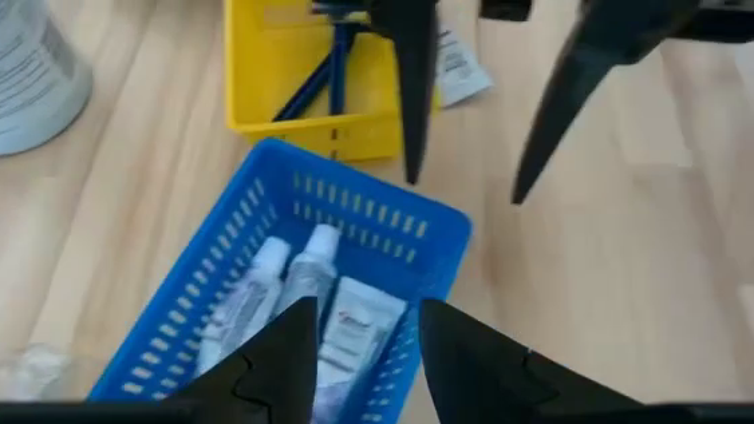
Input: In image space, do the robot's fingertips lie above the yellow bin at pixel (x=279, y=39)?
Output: no
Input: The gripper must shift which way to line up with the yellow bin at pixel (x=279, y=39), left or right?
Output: left
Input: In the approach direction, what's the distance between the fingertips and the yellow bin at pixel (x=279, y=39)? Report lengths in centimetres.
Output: ~25.9 centimetres
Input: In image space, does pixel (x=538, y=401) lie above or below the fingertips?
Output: below
